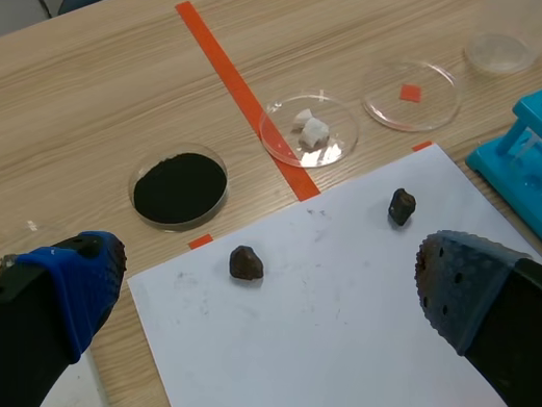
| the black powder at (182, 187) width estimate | 0.082 meters |
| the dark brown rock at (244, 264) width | 0.024 meters |
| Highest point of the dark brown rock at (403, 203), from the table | 0.022 meters |
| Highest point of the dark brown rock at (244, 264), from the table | 0.021 meters |
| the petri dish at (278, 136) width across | 0.093 meters |
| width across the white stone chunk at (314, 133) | 0.024 meters |
